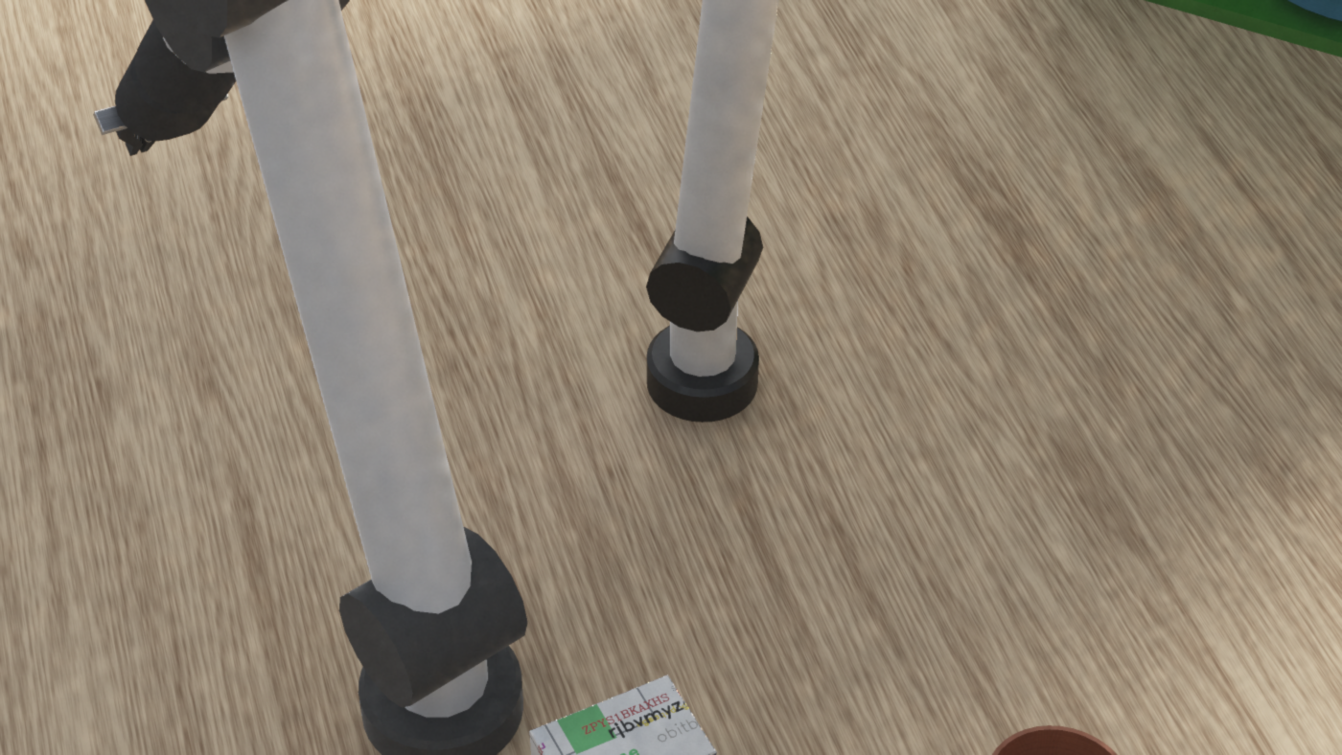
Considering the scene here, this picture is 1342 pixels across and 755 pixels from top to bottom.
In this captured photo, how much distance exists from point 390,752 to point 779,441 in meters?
0.395

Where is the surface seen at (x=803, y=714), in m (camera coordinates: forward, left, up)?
(1.519, -0.089, -0.225)

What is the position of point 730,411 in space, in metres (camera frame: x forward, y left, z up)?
(1.703, -0.045, -0.026)

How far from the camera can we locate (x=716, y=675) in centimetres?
154.1

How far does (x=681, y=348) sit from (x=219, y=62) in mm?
531

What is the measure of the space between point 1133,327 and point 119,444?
0.785 metres

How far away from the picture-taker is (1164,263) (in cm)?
183.9

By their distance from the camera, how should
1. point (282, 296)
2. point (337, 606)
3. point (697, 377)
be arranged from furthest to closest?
point (282, 296), point (697, 377), point (337, 606)

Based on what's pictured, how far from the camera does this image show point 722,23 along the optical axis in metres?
1.460

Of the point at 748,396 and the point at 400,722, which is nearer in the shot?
the point at 400,722

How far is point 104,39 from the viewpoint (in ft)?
6.687

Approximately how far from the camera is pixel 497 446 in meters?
1.690

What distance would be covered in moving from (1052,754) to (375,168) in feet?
1.835

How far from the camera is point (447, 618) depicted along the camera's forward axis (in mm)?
1409

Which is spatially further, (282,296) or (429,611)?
(282,296)

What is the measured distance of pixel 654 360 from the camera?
67.15 inches

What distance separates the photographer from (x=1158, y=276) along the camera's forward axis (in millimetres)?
1828

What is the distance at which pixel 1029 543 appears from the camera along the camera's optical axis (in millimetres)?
1627

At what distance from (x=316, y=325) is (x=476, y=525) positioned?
1.243 feet

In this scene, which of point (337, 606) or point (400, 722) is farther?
point (337, 606)

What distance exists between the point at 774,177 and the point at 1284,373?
17.68 inches

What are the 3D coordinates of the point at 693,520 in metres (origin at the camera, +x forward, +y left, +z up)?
(1.640, -0.016, -0.104)

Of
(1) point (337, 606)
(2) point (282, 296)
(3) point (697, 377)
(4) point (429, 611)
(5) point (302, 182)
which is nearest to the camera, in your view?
(5) point (302, 182)
